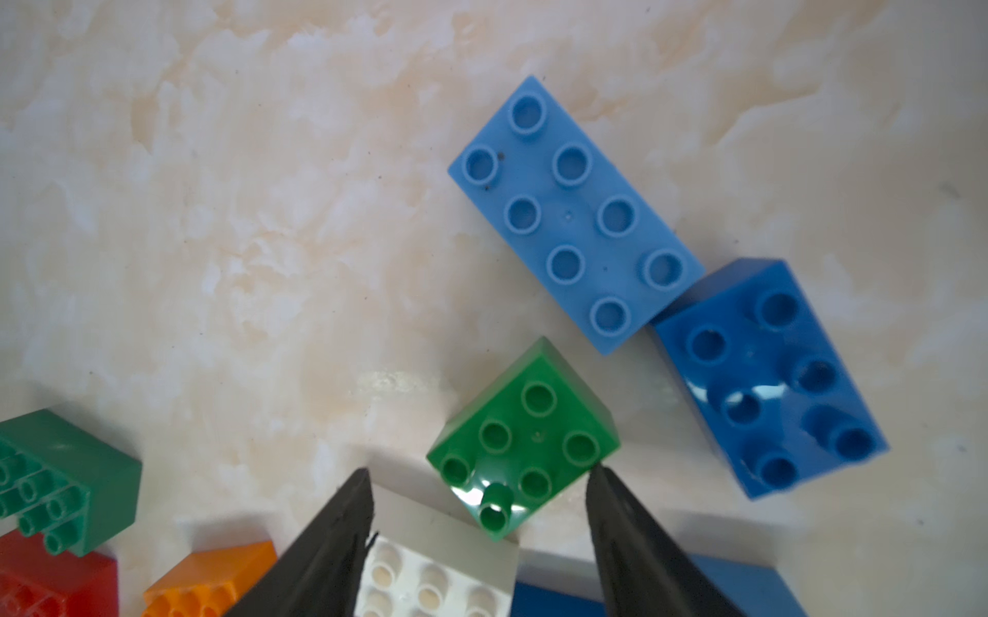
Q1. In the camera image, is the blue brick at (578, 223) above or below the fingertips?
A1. above

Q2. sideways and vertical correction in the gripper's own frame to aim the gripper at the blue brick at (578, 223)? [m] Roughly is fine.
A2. 0.02 metres right / 0.06 metres up

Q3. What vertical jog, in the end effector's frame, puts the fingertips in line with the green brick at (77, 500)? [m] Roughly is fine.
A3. 0.04 metres down

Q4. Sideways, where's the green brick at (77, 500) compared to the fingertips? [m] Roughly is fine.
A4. 0.17 metres left

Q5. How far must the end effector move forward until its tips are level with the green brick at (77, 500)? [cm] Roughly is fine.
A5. 3 centimetres

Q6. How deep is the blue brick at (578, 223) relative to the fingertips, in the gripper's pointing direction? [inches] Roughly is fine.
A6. 1 inch

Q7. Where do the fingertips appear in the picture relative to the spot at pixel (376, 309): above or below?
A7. below

